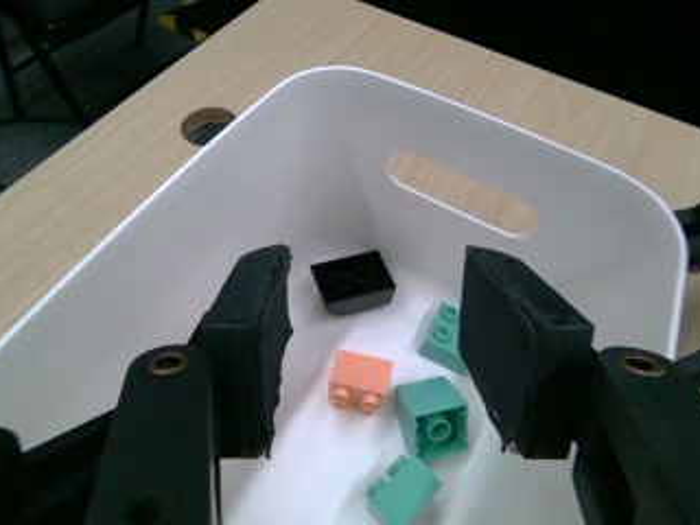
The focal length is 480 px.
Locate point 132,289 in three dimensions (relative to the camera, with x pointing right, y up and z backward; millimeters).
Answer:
(-87, -11, -186)

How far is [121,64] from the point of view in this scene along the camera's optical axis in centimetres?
143.7

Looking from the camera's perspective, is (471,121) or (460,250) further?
(460,250)

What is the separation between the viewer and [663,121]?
1.462ft

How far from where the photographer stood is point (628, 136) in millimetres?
431

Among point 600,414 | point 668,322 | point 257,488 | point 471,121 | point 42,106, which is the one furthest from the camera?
point 42,106

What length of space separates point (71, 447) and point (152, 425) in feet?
0.057

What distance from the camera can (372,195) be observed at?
0.923 feet

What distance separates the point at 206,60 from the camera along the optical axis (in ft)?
1.499

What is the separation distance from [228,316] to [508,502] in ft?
0.669

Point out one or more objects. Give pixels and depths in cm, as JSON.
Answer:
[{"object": "black brick", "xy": [351, 283], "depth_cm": 29.9}, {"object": "salmon brick", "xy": [362, 381], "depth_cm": 25.5}]

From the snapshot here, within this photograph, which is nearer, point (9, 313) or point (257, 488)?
point (257, 488)

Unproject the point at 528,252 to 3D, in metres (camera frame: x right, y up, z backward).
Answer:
(0.094, 0.005, -0.252)

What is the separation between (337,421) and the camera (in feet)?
0.908

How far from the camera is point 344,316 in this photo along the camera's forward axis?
312mm

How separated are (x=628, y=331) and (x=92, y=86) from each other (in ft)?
5.146

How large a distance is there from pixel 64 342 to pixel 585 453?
0.164 meters

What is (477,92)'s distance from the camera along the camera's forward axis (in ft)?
1.481
